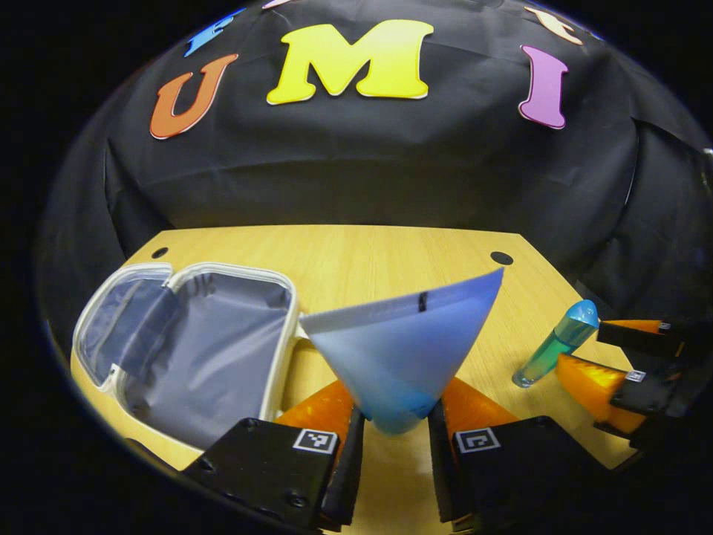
Kindly provide the distance between the surface at <454, 232> and the tube at <403, 349>. 53.9cm.
When you look at this photo, can you tell me which of the two, the surface at <338, 112> or the tube at <403, 349>, is positioned farther away from the camera that took it? The surface at <338, 112>.
I wonder if the surface at <470, 386> is further away from the camera than the surface at <391, 392>. (yes/no) Yes.
Which one is deeper in the image, the surface at <513, 318> or the surface at <454, 232>? The surface at <454, 232>.
Are the camera and the surface at <510, 298> separated by more than 20cm? (yes/no) Yes.
What depth would a depth sensor at the camera report for the surface at <260, 384>? 21.3cm.
